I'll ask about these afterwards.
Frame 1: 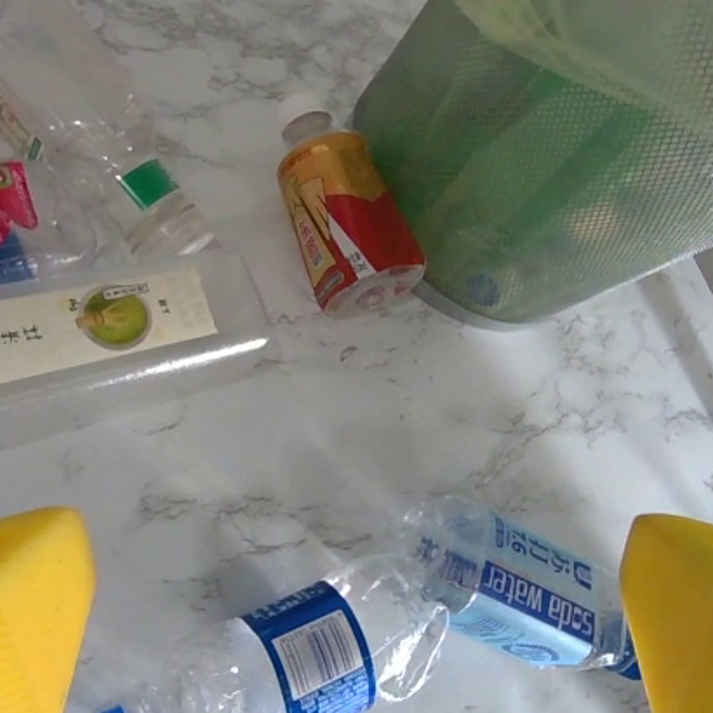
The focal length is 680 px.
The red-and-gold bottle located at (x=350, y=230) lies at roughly 37 cm from the camera.
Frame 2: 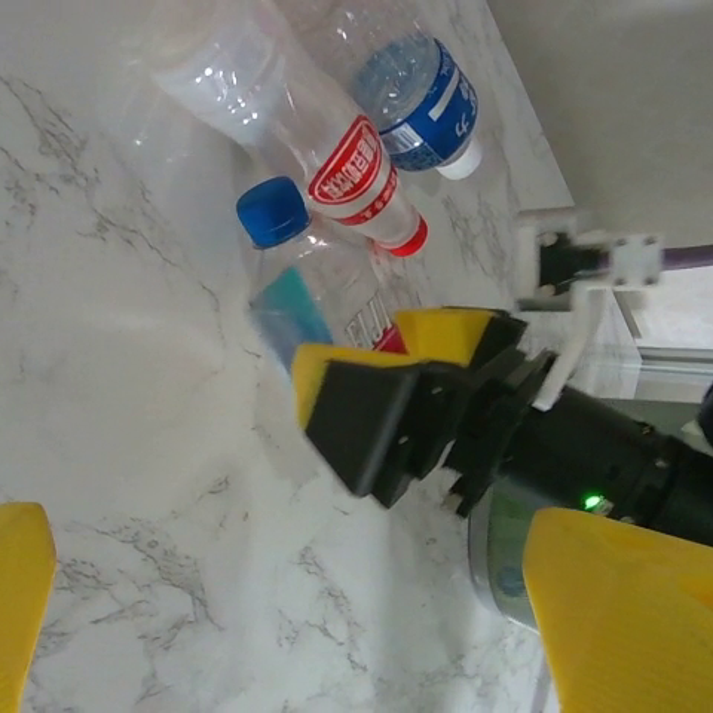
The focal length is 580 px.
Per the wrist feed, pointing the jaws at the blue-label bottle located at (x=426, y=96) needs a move up.
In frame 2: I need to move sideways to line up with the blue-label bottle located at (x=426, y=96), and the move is 7 cm to the right.
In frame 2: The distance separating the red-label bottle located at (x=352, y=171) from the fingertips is 22 cm.
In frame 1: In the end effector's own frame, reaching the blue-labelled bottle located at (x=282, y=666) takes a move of 3 cm to the left, 17 cm down and 10 cm forward.
